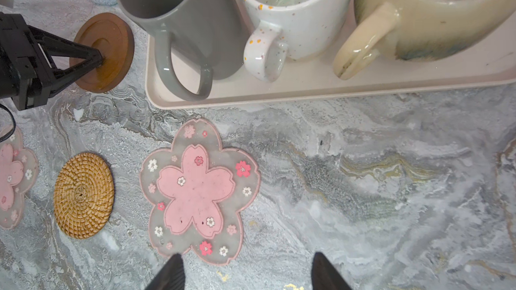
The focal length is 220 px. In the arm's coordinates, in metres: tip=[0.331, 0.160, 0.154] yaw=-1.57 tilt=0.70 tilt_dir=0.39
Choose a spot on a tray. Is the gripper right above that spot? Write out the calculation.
Tray: pixel (509, 45)
Where the gripper would land: (286, 215)
Gap right in the image ≈ 0.192 m
Gap up in the image ≈ 0.136 m
Image right, in the arm's axes = (cos(yaw), sin(yaw)) = (cos(-1.57), sin(-1.57)) = (0.001, -1.000)
Image up, in the arm's axes = (-sin(yaw), cos(yaw)) = (1.000, 0.001)
Move = gap right × image right + gap up × image up = 0.192 × (0.001, -1.000) + 0.136 × (1.000, 0.001) = (0.136, -0.192) m
New position = tip + move = (0.331, 0.160) + (0.136, -0.192) = (0.467, -0.032) m
Length of the move = √(0.136² + (-0.192)²) = 0.235 m
Lined up (within 0.02 m)? 0.235 ≥ 0.02, so no
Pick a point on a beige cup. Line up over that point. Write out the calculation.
Beige cup: pixel (434, 24)
Where the gripper would land: (286, 215)
Gap right in the image ≈ 0.106 m
Gap up in the image ≈ 0.121 m
Image right, in the arm's axes = (cos(yaw), sin(yaw)) = (cos(-1.57), sin(-1.57)) = (0.001, -1.000)
Image up, in the arm's axes = (-sin(yaw), cos(yaw)) = (1.000, 0.001)
Move = gap right × image right + gap up × image up = 0.106 × (0.001, -1.000) + 0.121 × (1.000, 0.001) = (0.121, -0.106) m
New position = tip + move = (0.331, 0.160) + (0.121, -0.106) = (0.452, 0.054) m
Length of the move = √(0.121² + (-0.106)²) = 0.161 m
Lined up already (within 0.02 m)? 0.161 ≥ 0.02, so no
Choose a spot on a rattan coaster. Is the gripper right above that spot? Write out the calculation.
Rattan coaster: pixel (84, 186)
Where the gripper would land: (286, 215)
Gap right in the image ≈ -0.273 m
Gap up in the image ≈ 0.026 m
Image right, in the arm's axes = (cos(yaw), sin(yaw)) = (cos(-1.57), sin(-1.57)) = (0.001, -1.000)
Image up, in the arm's axes = (-sin(yaw), cos(yaw)) = (1.000, 0.001)
Move = gap right × image right + gap up × image up = -0.273 × (0.001, -1.000) + 0.026 × (1.000, 0.001) = (0.026, 0.273) m
New position = tip + move = (0.331, 0.160) + (0.026, 0.273) = (0.357, 0.433) m
Length of the move = √(0.026² + 0.273²) = 0.274 m
Lined up (within 0.02 m)? 0.274 ≥ 0.02, so no
